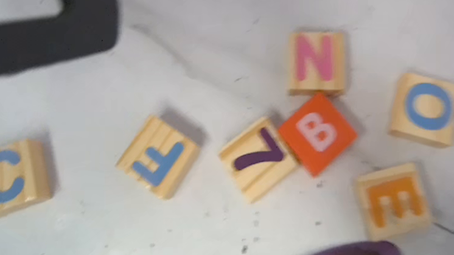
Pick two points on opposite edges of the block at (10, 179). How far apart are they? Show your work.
Actual size ≈ 3.1 cm
Edge pixels: (0, 147), (20, 208)
Size in pixels = √((20 − 0)² + (208 − 147)²) = 64 px
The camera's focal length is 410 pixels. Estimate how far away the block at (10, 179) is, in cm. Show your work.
Depth = focal length × actual size / size in pixels = 410 × 3.1 / 64 = 19.9 cm
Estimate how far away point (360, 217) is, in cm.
20.8
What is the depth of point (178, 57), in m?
0.232
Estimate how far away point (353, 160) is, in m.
0.215
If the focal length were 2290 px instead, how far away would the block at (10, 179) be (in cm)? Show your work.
Depth = focal length × actual size / size in pixels = 2290 × 3.1 / 64 = 110.9 cm
